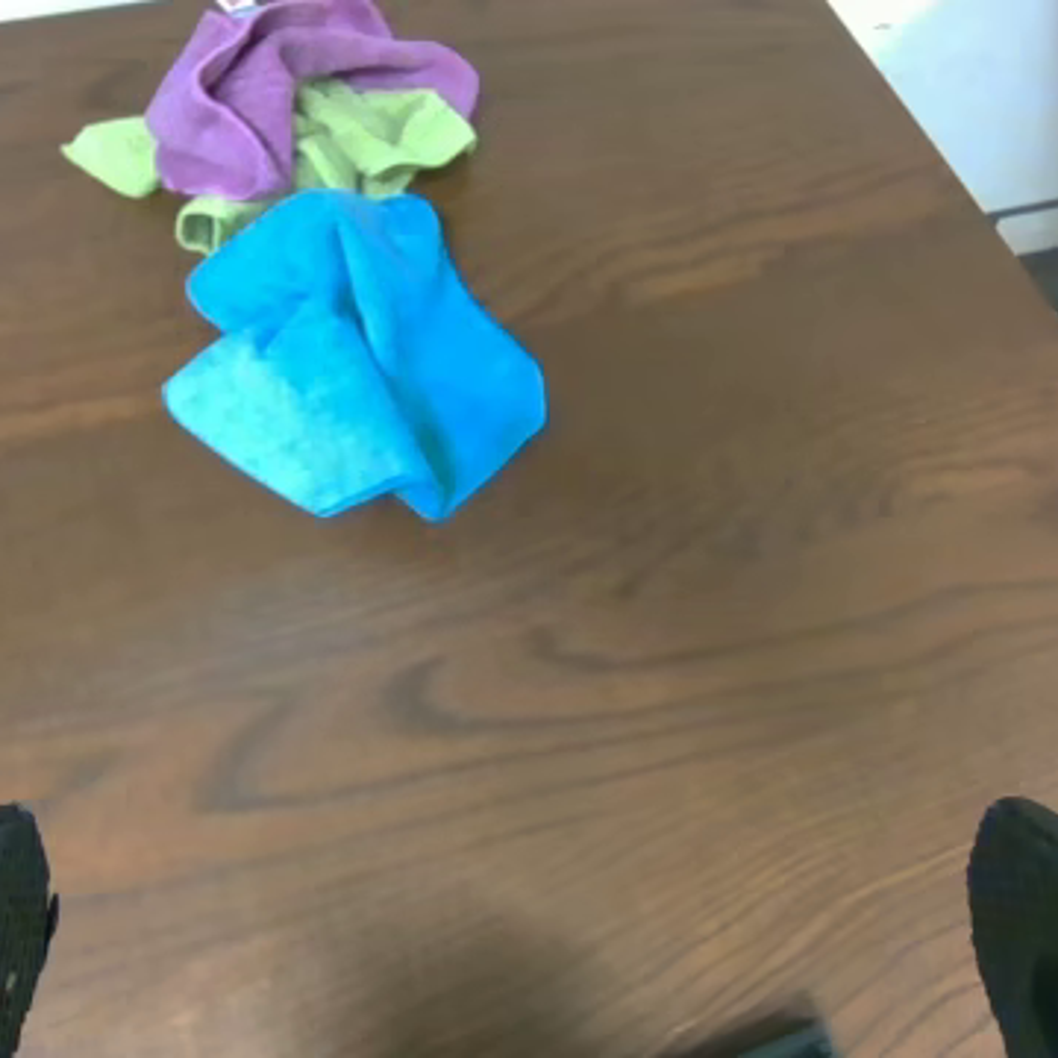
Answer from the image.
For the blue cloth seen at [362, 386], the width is 189 millimeters.
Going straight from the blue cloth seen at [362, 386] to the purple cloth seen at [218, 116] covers 174 millimeters.
